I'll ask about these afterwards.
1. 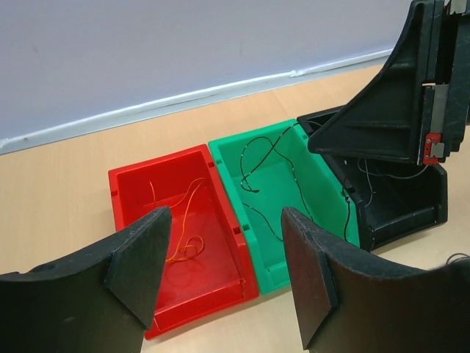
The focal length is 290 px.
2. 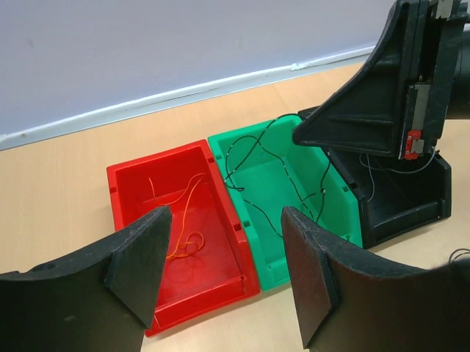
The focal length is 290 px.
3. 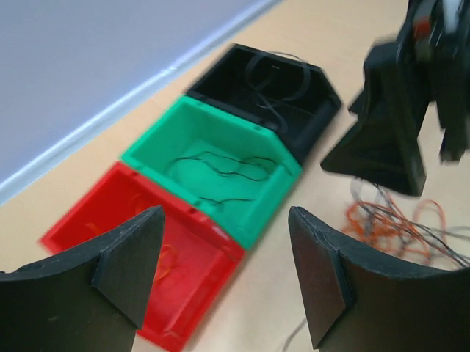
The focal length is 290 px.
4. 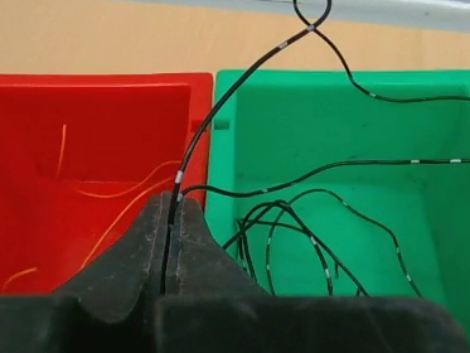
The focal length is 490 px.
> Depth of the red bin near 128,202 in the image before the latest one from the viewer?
36.6 cm.
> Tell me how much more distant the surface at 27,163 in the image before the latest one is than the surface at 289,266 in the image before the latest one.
14.7 cm.
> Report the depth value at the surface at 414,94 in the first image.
18.5 cm.
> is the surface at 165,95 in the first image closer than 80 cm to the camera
Yep.
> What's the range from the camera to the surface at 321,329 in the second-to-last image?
9.3 cm.
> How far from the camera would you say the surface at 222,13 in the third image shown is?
56.7 cm.
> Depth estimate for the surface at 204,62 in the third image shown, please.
53.8 cm.
